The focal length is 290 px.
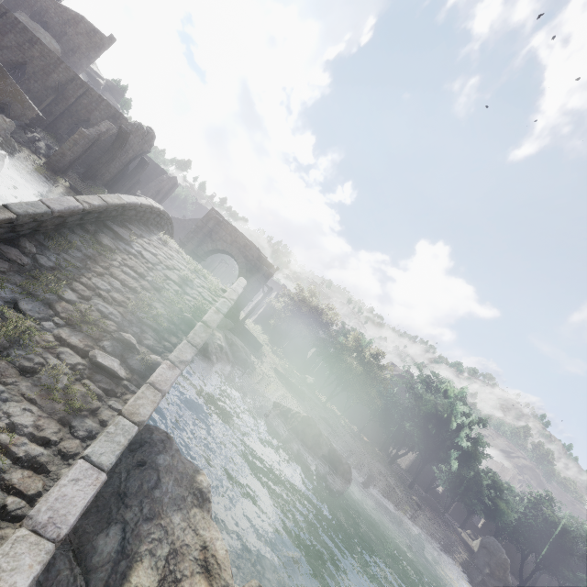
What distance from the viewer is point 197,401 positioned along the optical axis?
13.1 meters

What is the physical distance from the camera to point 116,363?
16.1ft

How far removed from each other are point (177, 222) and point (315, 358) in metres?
26.5

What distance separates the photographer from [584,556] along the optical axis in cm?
3328

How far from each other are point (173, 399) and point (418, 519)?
2689cm

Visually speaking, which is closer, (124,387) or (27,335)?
(27,335)

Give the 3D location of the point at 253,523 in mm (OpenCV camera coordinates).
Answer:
(-1157, 6660, 8508)

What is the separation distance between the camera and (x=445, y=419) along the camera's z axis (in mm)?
32031

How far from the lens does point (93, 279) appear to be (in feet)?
19.5

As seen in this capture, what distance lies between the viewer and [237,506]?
8508 mm

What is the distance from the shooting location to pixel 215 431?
1188 centimetres

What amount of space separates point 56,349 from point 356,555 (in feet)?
47.8

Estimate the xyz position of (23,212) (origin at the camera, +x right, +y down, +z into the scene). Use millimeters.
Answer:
(-4655, -1399, 5059)

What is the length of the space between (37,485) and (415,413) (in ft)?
117

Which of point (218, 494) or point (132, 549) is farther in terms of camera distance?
point (218, 494)

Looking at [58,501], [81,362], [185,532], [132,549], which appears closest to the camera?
[58,501]

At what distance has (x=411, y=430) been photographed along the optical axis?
32.4 metres

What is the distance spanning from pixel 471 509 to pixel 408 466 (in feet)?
56.5

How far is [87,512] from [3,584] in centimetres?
193

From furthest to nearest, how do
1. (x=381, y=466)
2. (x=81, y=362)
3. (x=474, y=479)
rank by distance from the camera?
(x=474, y=479)
(x=381, y=466)
(x=81, y=362)

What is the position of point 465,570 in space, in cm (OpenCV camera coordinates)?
(1535, 2477, 2620)

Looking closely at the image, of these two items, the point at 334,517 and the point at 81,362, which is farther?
the point at 334,517

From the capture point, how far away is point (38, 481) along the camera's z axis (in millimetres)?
3139
